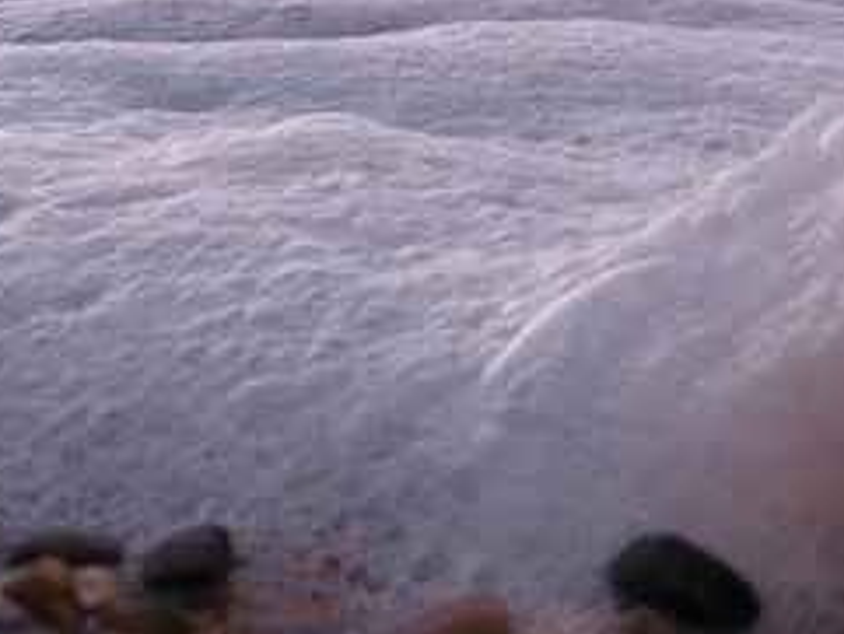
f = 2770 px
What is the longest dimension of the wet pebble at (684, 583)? 4.5 cm
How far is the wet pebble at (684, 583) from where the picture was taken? 80.6 cm
